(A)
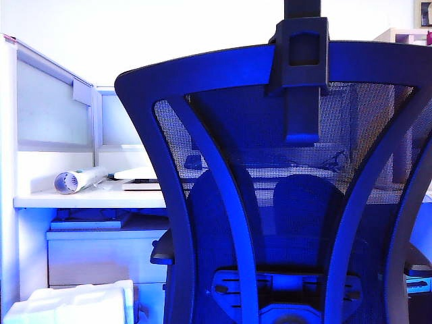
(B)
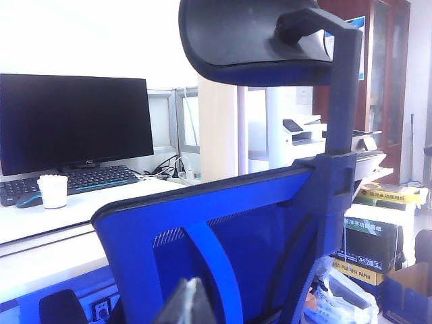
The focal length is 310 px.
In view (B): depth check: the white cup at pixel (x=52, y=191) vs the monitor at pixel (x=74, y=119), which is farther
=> monitor
